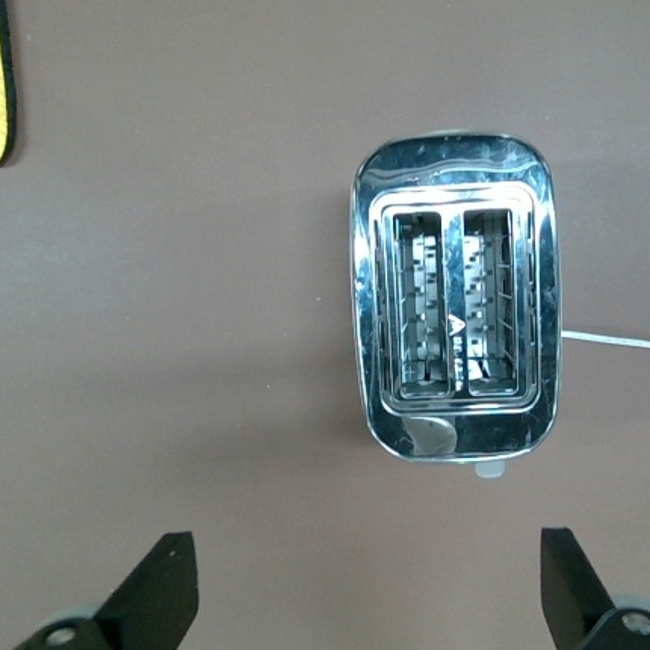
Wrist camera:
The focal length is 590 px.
What's the remaining forward stroke to the toaster? Measure in metres.
0.279 meters
Left/right offset of the toaster with respect to the end effector? Measure in metres.
0.049 meters right
Along the gripper frame's vertical axis, how far is the toaster from where the gripper points? Measure in metres.
0.049 meters up
